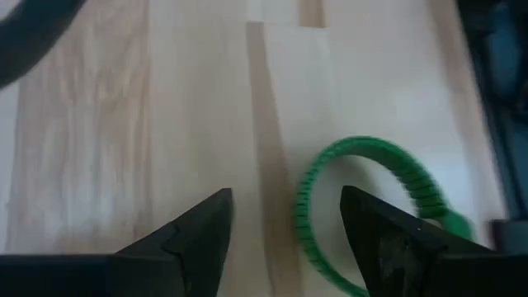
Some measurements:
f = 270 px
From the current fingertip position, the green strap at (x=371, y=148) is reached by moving 0.04 metres to the right, 0.02 metres up and 0.01 metres forward.
